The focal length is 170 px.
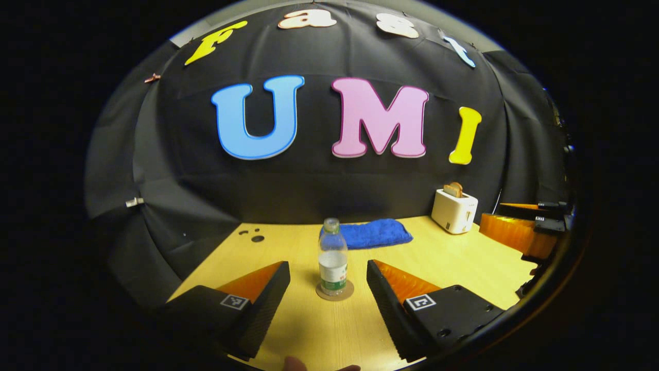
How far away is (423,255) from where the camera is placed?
0.452m

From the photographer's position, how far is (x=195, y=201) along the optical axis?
1.763ft

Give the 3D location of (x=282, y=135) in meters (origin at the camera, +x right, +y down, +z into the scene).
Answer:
(-0.156, -0.187, 0.475)

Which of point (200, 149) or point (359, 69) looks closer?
point (359, 69)

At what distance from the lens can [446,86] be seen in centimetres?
42.6

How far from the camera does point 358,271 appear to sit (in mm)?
421

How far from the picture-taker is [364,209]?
25.82 inches

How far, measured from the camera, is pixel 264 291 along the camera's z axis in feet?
0.293

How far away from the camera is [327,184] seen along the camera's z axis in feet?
1.925

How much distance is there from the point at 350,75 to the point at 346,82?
3.5 centimetres

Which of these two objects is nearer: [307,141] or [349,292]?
[349,292]

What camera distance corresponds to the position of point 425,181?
62.2 centimetres

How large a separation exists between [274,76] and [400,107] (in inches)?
17.07

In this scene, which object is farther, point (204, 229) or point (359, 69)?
point (204, 229)

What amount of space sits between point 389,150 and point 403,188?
19.2 centimetres

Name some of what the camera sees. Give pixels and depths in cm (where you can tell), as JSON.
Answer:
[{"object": "table", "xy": [453, 260], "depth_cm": 38.5}, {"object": "water bottle", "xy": [333, 257]}]

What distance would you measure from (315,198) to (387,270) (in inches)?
19.98

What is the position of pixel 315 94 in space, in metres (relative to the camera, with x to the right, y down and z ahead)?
(-0.053, -0.331, 0.436)
